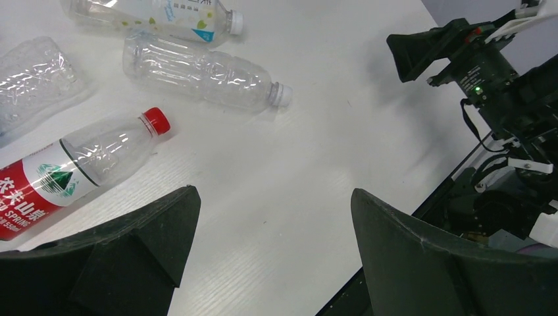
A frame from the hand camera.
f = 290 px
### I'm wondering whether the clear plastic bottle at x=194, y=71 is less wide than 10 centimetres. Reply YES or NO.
YES

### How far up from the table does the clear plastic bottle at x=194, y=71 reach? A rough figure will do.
It's 6 centimetres tall.

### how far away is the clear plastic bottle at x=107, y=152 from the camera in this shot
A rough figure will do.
The depth is 31 centimetres.

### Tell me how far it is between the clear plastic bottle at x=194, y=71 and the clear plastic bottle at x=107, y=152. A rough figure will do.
Around 13 centimetres.

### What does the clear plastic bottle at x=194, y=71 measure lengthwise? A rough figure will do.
21 centimetres, roughly.

